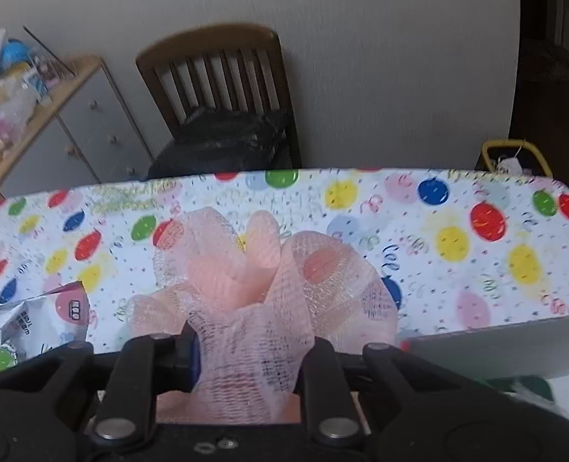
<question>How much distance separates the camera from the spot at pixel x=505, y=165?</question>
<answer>106.8 cm</answer>
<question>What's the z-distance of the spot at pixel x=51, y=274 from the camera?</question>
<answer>44.0 cm</answer>
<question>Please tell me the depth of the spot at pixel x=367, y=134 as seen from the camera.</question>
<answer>118.4 cm</answer>
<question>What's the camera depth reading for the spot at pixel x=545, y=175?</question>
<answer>98.4 cm</answer>
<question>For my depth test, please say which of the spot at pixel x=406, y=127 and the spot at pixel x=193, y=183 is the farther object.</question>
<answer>the spot at pixel x=406, y=127</answer>
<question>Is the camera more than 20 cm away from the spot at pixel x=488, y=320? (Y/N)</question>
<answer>Y</answer>
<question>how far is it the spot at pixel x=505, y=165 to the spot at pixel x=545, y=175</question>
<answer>14.6 cm</answer>
